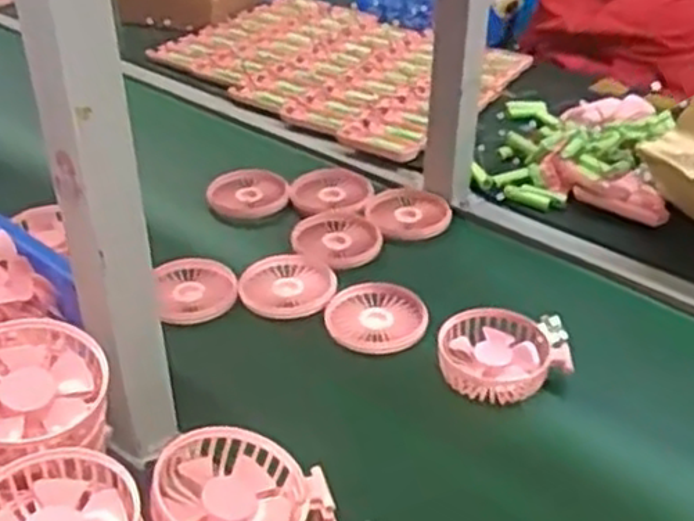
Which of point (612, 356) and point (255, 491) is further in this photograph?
point (612, 356)

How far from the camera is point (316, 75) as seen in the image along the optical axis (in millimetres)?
1254

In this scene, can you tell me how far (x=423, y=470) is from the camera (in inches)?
26.94

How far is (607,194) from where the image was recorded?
0.927 metres

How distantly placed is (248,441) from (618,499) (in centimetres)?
28.5

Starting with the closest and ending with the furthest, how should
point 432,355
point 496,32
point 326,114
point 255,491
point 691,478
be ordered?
point 255,491, point 691,478, point 432,355, point 326,114, point 496,32

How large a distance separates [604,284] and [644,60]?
575mm

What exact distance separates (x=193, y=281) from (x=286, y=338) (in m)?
0.121

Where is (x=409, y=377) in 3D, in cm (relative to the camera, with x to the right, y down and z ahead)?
(5.2, 9.8, 74.4)

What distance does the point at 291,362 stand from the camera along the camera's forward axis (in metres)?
0.763

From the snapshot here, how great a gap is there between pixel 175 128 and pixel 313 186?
0.953 feet

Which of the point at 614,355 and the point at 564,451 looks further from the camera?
the point at 614,355

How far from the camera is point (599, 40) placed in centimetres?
133.9

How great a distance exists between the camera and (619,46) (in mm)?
1318

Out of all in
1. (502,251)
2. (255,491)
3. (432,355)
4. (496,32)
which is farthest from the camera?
(496,32)

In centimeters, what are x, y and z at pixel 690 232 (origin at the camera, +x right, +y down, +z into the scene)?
(34.8, -2.9, 89.9)

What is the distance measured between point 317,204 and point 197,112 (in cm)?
34.0

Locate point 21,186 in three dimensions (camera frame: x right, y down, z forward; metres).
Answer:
(-0.406, -0.093, 1.097)

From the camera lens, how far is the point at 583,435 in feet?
2.294

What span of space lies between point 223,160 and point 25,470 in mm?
642

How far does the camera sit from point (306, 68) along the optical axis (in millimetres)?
1286

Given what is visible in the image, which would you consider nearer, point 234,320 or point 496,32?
point 234,320

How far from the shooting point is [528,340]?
75.3 cm
